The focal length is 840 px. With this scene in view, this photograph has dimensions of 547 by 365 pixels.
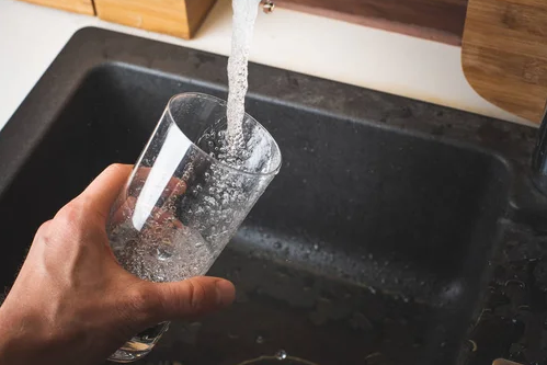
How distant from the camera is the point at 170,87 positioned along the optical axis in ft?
3.12

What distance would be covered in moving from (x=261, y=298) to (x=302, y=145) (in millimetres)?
180

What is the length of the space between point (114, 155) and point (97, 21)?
0.17 meters

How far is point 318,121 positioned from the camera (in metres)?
0.91

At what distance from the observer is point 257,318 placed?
934 millimetres

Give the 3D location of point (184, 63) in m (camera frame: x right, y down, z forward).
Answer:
(-0.10, -0.14, 0.95)

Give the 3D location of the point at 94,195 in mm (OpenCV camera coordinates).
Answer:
(-153, 11, 715)

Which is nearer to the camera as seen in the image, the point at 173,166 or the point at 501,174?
the point at 173,166

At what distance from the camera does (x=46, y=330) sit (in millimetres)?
654

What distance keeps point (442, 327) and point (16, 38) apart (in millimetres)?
595

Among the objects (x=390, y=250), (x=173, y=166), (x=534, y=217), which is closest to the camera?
(x=173, y=166)

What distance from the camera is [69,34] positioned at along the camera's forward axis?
1004mm

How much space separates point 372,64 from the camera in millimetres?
965

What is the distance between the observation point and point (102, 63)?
37.5 inches

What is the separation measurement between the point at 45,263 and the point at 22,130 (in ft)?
0.79

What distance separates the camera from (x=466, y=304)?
856 mm

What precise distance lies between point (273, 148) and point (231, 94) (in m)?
0.06

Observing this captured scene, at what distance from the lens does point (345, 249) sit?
3.24 ft

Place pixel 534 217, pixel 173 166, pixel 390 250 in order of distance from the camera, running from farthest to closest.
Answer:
1. pixel 390 250
2. pixel 534 217
3. pixel 173 166

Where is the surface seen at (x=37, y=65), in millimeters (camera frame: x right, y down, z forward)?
(-274, -136, 969)

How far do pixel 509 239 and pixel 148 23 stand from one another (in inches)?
18.9

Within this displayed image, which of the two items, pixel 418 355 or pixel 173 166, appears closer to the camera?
pixel 173 166

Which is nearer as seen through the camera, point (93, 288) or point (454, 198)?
point (93, 288)
